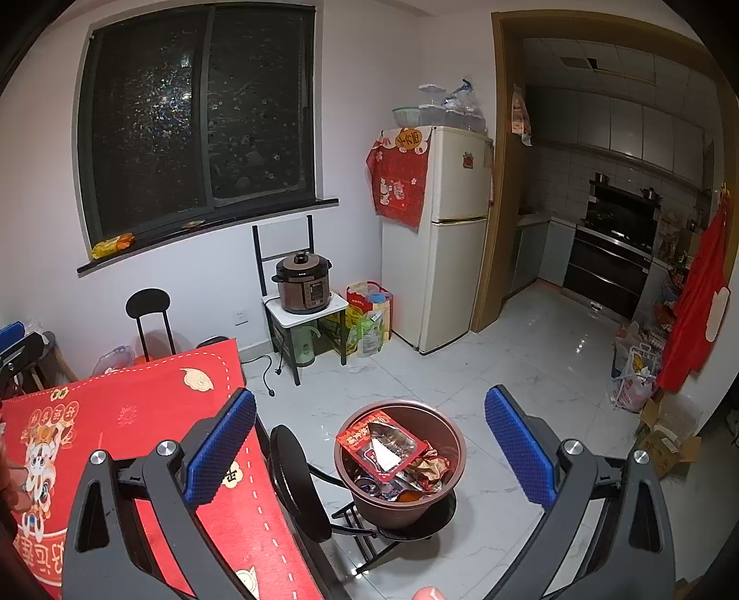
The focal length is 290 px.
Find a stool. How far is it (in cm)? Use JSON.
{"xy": [419, 525], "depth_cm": 55.7}
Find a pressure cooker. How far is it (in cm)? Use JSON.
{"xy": [303, 285], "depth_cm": 132.7}
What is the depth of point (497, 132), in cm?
132.4
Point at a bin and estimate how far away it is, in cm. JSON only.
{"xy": [400, 466], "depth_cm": 46.9}
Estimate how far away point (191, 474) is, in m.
0.060
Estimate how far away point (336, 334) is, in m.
1.754
